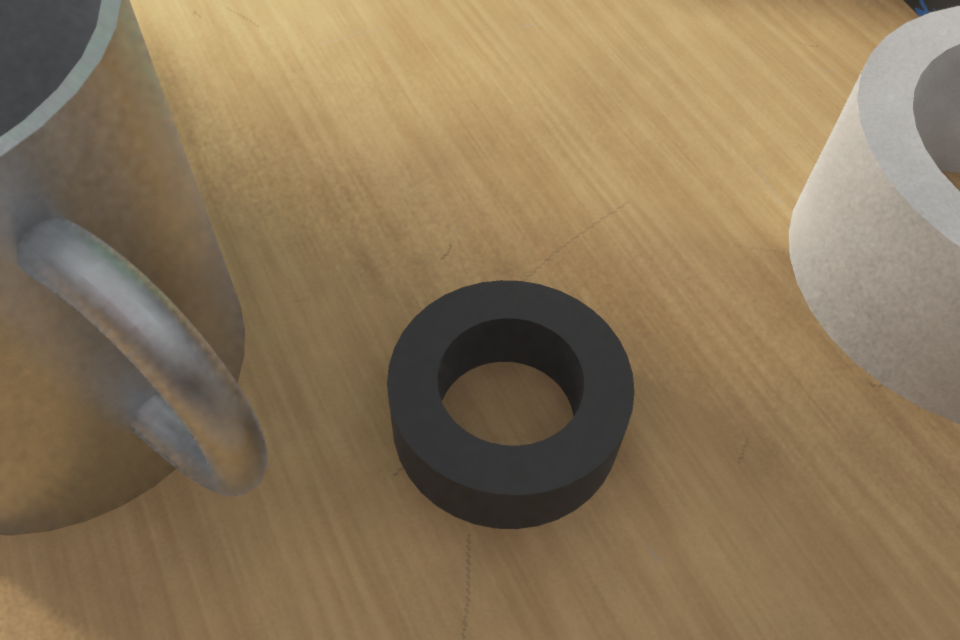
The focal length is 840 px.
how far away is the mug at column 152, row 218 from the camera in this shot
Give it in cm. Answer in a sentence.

The z-distance from the camera to the mug at column 152, row 218 is 14.7 cm.

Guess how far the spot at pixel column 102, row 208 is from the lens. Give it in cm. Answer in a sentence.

The z-distance from the camera to the spot at pixel column 102, row 208 is 13.3 cm.

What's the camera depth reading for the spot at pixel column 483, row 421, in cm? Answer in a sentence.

Along the camera's viewing axis, the spot at pixel column 483, row 421 is 19.8 cm out.

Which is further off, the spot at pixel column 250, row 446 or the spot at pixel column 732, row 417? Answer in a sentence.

Of the spot at pixel column 250, row 446 and the spot at pixel column 732, row 417, the camera is farther from the spot at pixel column 732, row 417.

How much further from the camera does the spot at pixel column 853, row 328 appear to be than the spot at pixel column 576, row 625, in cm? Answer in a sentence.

The front-to-back separation from the spot at pixel column 576, row 625 back to the spot at pixel column 853, row 328 is 3.3 cm.

